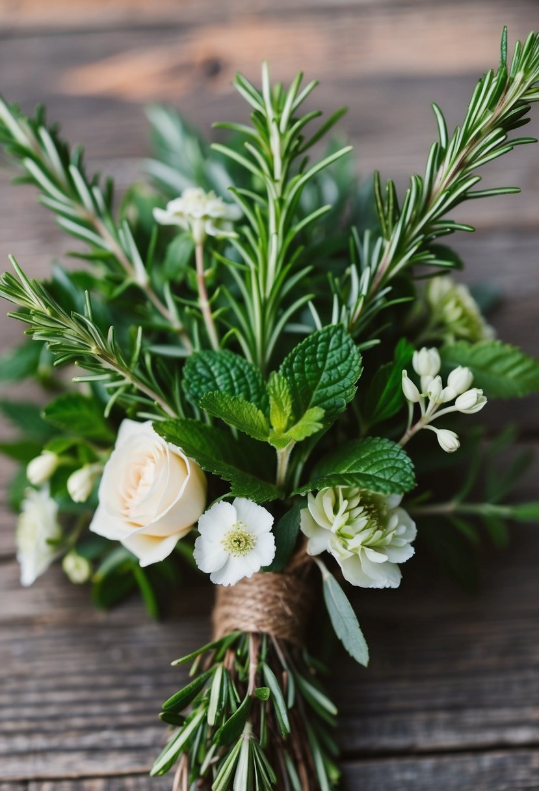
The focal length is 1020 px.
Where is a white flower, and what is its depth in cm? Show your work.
Location: (149, 493)
Edges: (147, 421), (149, 564)
Size in the image = √((149 - 147)² + (564 - 421)²) = 143 px
Physical size ≈ 4.3 cm
Distance = focal length × physical size / size in the image = 1020 × 4.3 / 143 = 30.7 cm
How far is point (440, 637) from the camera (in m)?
0.38
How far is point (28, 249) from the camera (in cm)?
43.5
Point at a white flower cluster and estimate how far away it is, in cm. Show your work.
Location: (359, 534)
Edges: (307, 500), (404, 561)
Size in the image = √((404 - 307)² + (561 - 500)²) = 115 px
Physical size ≈ 3.3 cm
Distance = focal length × physical size / size in the image = 1020 × 3.3 / 115 = 29.3 cm
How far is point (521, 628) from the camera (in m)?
0.38
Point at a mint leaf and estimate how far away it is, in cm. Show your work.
Location: (218, 456)
Edges: (164, 421), (275, 498)
Size in the image = √((275 - 164)² + (498 - 421)²) = 135 px
Physical size ≈ 3.9 cm
Distance = focal length × physical size / size in the image = 1020 × 3.9 / 135 = 29.5 cm
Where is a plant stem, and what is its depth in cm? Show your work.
Location: (132, 274)
Edges: (88, 212), (191, 350)
Size in the image = √((191 - 88)² + (350 - 212)²) = 172 px
Physical size ≈ 5.9 cm
Distance = focal length × physical size / size in the image = 1020 × 5.9 / 172 = 35.0 cm
